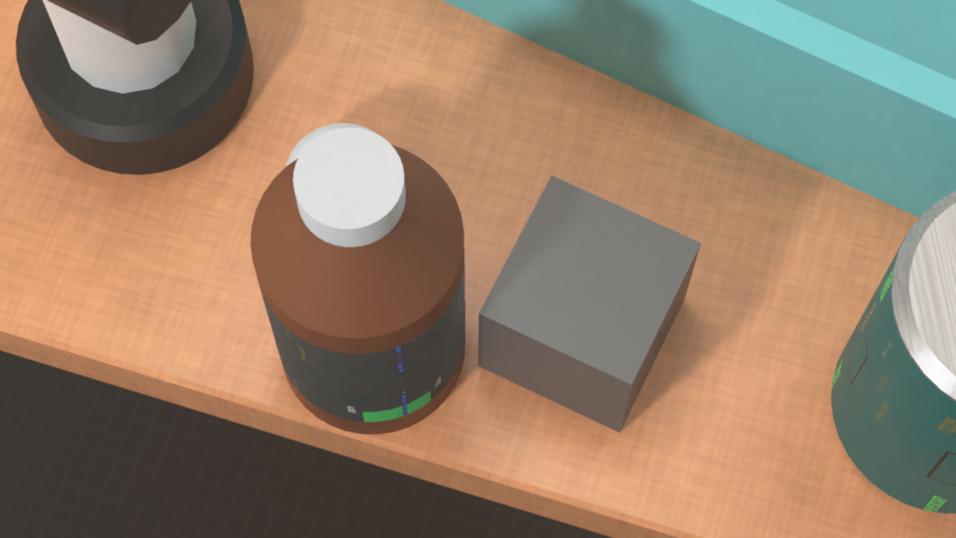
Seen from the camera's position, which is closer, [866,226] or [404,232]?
[404,232]

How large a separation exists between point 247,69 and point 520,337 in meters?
0.146

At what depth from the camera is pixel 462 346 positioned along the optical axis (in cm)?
64.1

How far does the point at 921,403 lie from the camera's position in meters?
0.564

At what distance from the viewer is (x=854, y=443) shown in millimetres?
633

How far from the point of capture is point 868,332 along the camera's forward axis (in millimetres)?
590

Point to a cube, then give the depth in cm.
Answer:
(585, 302), 61.2 cm

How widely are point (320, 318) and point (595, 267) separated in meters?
0.102

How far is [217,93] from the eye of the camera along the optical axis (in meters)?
0.660

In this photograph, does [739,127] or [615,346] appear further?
[739,127]

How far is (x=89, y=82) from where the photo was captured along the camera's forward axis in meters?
0.658

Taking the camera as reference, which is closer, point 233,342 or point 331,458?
point 233,342

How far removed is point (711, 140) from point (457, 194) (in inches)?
3.61

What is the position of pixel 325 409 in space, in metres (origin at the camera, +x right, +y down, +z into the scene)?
(-0.049, 0.046, 0.636)

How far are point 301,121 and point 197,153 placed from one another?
3.9 centimetres

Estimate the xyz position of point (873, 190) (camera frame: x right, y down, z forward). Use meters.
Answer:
(0.137, -0.027, 0.678)

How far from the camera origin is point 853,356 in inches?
24.15

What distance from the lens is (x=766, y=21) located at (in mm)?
623
